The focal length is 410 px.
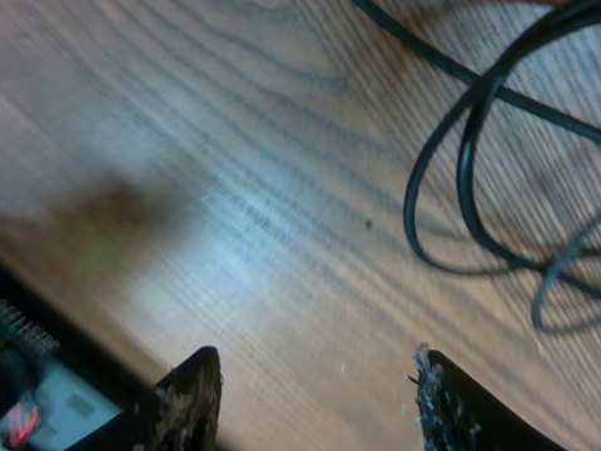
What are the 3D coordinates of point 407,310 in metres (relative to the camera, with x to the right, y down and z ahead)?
(0.053, 0.042, 0.198)

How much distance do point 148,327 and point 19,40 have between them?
0.150 metres

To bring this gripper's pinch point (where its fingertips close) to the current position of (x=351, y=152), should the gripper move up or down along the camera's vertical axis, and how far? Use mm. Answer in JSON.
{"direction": "up", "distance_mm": 64}

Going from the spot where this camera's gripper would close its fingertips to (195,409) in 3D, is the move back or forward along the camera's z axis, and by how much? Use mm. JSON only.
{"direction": "back", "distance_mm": 17}

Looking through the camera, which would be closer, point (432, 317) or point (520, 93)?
point (520, 93)

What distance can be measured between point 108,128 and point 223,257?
0.252 ft

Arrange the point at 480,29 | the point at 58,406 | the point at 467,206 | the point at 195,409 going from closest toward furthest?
1. the point at 195,409
2. the point at 480,29
3. the point at 467,206
4. the point at 58,406

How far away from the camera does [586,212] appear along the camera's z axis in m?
0.161

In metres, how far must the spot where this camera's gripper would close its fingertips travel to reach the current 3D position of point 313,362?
0.137

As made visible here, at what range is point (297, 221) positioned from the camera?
18.6 cm

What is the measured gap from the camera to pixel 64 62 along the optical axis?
0.171m

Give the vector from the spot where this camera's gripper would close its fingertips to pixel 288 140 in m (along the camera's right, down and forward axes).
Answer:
(-0.009, -0.069, 0.075)

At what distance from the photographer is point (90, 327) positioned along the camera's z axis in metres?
0.242

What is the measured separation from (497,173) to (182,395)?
0.143 meters

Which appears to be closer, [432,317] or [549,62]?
[549,62]

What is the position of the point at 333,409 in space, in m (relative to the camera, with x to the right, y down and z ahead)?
(0.020, 0.109, 0.240)

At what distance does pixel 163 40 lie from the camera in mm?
160

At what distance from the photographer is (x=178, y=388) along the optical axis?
0.072 m

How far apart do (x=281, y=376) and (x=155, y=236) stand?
0.106m

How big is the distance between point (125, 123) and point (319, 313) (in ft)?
0.416

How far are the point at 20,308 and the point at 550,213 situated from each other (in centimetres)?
26.1

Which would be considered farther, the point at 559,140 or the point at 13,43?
the point at 13,43

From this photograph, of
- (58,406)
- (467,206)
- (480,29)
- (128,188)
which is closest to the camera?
(480,29)

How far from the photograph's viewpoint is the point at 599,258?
6.65 inches

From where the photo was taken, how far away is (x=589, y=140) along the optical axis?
5.84 inches

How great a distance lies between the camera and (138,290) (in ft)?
0.727

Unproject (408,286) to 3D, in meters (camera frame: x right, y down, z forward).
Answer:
(0.052, 0.029, 0.192)
